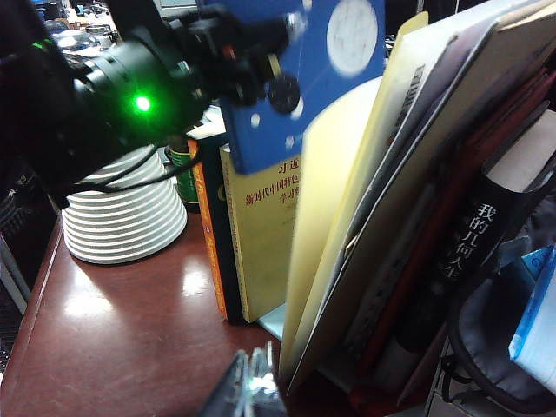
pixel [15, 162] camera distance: 0.194 metres
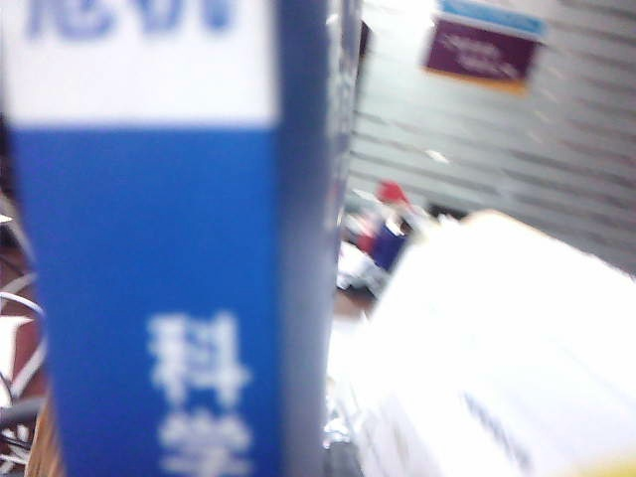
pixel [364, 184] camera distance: 1.459 metres
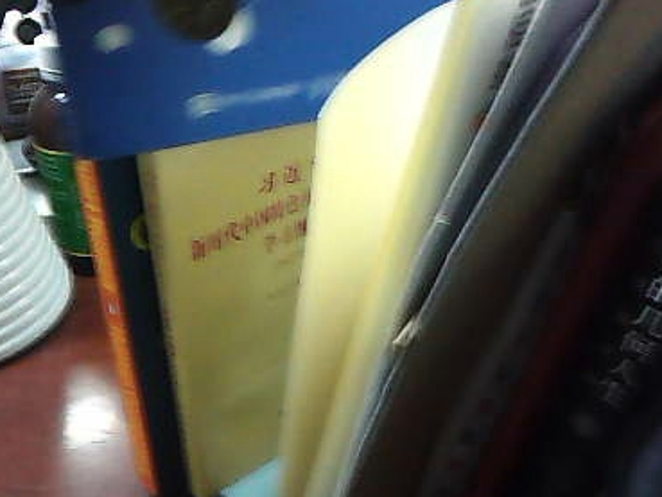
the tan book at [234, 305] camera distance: 0.383 metres
